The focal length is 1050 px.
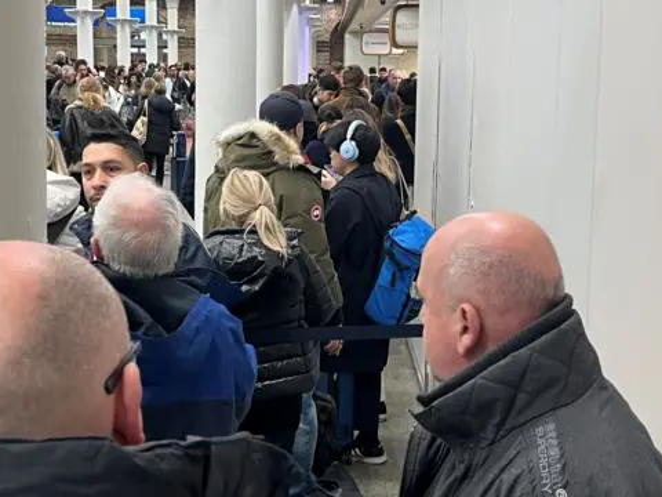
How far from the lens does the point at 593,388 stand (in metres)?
2.07

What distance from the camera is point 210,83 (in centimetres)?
878

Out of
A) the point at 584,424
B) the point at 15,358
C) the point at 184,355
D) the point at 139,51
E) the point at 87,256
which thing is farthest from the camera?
the point at 139,51

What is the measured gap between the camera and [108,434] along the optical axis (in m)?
1.39

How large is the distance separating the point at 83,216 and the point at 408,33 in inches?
454

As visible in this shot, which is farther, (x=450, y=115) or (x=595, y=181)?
(x=450, y=115)

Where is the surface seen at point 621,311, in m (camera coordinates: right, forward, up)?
(0.80, 2.92, -0.17)

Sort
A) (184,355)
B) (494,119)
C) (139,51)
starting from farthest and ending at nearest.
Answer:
(139,51), (494,119), (184,355)

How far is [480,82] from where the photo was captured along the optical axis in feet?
18.0

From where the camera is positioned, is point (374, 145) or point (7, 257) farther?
point (374, 145)

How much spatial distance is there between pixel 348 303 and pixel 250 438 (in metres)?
4.68

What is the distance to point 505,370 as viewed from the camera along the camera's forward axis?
2013 millimetres

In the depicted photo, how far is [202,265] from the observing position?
12.5 feet

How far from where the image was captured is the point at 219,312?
301cm

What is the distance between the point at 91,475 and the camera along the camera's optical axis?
50.1 inches

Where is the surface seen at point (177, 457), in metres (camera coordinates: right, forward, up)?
(-0.20, 1.37, -0.27)

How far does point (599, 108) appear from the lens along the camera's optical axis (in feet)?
10.3

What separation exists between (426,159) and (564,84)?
5548 millimetres

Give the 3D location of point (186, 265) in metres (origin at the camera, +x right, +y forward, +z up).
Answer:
(-0.51, 3.73, -0.06)

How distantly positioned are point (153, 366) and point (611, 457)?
133 centimetres

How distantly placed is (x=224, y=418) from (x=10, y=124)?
110cm

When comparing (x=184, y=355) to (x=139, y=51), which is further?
(x=139, y=51)

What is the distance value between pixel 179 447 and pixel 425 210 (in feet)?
26.0
